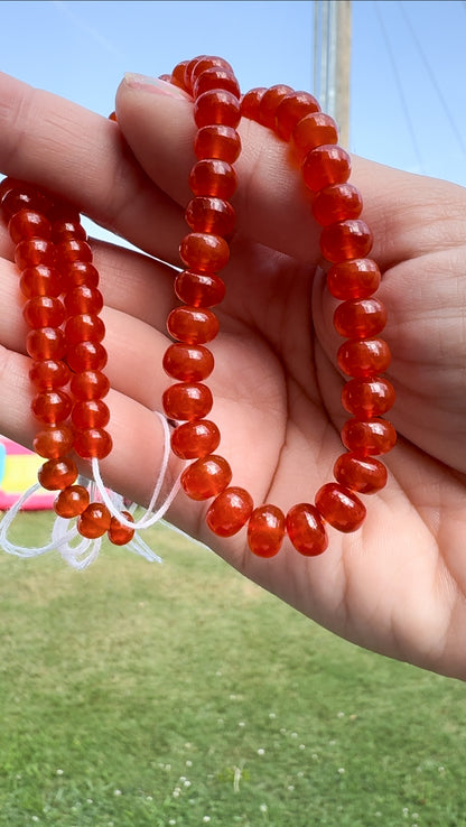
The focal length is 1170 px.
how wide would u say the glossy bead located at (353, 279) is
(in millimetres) 10 mm
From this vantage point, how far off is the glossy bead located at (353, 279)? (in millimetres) 221 mm
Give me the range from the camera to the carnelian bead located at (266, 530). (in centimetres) 22.2 cm
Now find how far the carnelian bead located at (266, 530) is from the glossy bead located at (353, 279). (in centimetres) 5.0 cm
